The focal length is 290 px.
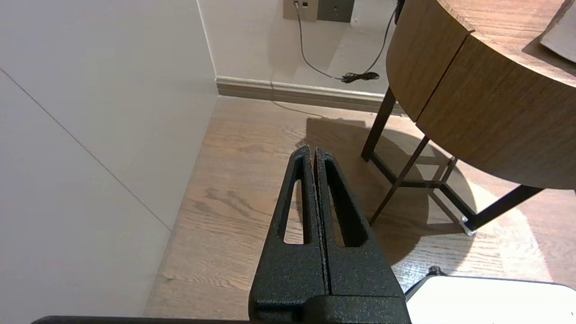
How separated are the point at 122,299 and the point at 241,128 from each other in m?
0.566

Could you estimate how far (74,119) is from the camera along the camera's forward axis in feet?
1.373

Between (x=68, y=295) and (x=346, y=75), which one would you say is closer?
(x=68, y=295)

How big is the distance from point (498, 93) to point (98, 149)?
0.564 meters

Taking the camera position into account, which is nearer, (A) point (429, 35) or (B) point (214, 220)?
(A) point (429, 35)

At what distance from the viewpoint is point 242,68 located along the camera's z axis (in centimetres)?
92.1

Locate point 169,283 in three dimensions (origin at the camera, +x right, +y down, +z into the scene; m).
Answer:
(-0.290, 0.288, 0.716)

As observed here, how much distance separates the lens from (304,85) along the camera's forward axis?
949 millimetres

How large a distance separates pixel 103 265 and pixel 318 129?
68.2 centimetres

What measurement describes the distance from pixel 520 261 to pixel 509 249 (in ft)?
0.122

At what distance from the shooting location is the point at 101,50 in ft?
1.484

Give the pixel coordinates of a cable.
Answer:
(315, 67)

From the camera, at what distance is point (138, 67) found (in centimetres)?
54.9

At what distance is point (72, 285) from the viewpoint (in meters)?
0.453

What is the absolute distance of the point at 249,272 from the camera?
72.7 cm

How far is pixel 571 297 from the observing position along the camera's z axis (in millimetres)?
476

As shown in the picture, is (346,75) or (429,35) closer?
(429,35)

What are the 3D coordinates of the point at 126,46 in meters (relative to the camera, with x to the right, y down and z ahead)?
(-0.281, -0.211, 0.507)
